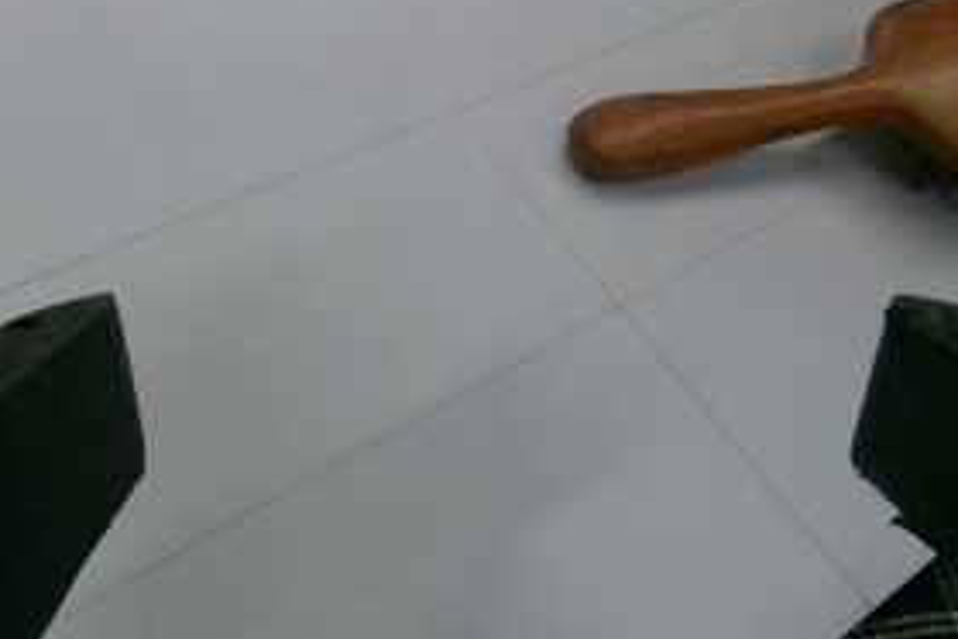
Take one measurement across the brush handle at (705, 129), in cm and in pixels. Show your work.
Actual span ≈ 10.2 cm
Edges: (567, 143), (878, 112)
Span in the image = sqrt((878 - 567)^2 + (143 - 112)^2) = 313 px
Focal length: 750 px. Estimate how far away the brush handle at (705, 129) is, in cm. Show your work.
Distance from the camera = focal length * actual span / span in the image = 750 * 10.2 / 313 = 24.4 cm
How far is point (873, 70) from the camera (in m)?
0.241
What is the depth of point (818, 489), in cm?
20.6
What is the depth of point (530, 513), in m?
0.194
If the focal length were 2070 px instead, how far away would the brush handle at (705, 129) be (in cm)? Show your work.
Distance from the camera = focal length * actual span / span in the image = 2070 * 10.2 / 313 = 67.5 cm
